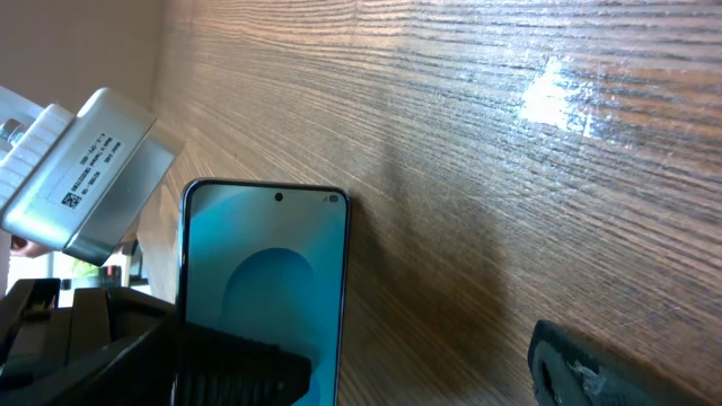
Could you tell me the side and height adjustment to line the gripper up with the phone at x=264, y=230?
Left: 3.6 cm / up: 0.2 cm.
What distance along the pointing axis separates the jaws from the phone?
5.2 cm.
